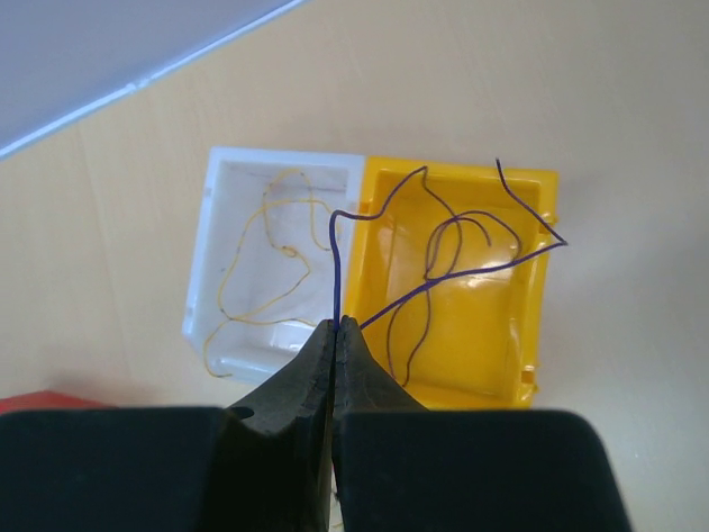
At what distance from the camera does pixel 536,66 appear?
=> 34.5 cm
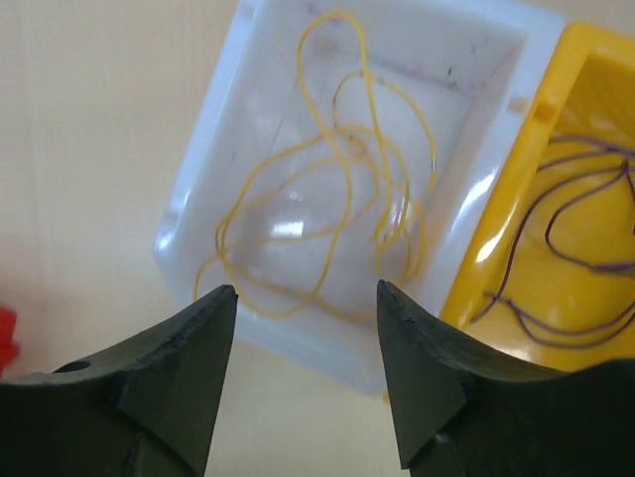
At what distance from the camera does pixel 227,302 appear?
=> 13.6 cm
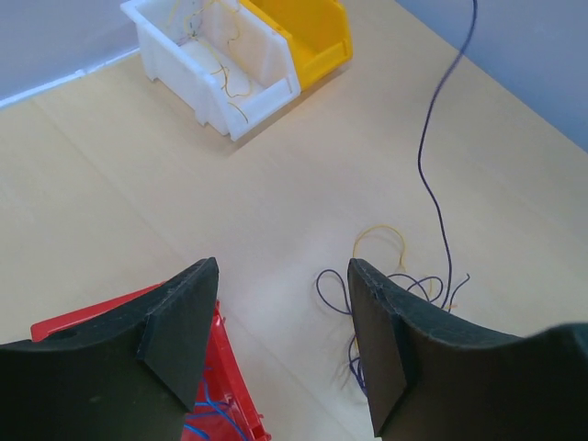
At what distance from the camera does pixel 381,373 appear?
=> 9.2 cm
